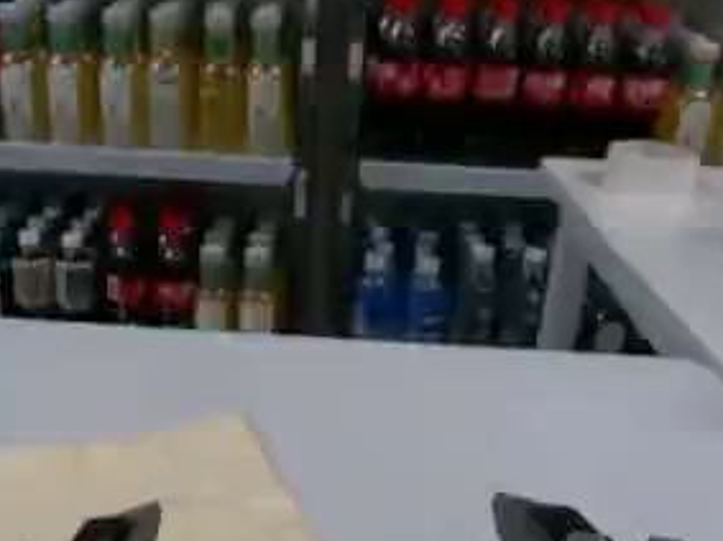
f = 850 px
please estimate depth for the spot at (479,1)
About 1.27 m.
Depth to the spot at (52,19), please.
About 1.21 m.
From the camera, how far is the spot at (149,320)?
About 1.33 m.
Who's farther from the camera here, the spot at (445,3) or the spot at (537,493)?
The spot at (445,3).
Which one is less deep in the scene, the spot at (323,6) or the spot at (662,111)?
The spot at (323,6).
